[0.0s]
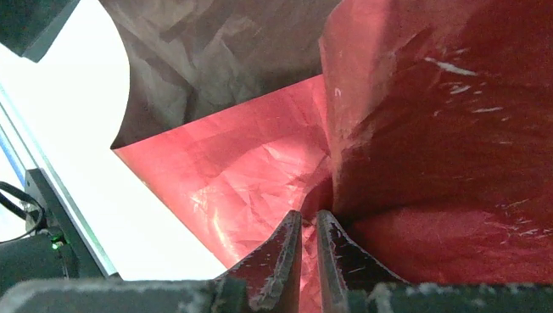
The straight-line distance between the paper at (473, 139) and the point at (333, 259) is six centimetres.
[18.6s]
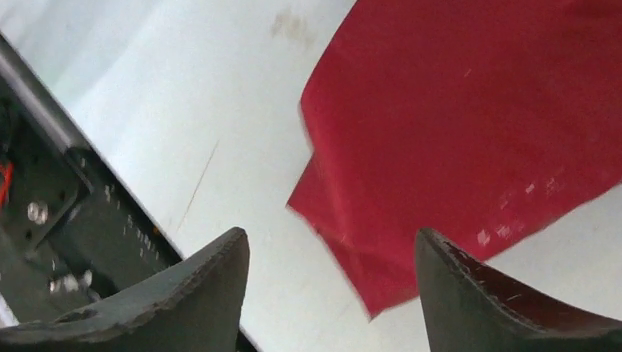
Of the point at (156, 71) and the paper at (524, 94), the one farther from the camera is the point at (156, 71).
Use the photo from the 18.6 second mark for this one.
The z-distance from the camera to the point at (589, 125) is twenty centimetres.
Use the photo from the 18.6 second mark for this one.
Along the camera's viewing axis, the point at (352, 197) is twenty-two centimetres out.
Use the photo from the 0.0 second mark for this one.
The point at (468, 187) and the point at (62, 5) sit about twenty-four centimetres from each other.
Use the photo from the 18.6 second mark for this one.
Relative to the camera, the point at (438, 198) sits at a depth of twenty-two centimetres.
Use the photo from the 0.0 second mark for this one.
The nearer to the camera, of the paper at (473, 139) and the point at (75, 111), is the paper at (473, 139).
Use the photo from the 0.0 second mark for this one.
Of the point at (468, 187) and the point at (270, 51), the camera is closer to the point at (468, 187).
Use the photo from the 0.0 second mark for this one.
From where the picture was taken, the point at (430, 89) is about eleven centimetres away.
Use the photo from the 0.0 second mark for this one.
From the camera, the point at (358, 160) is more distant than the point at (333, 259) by four centimetres.
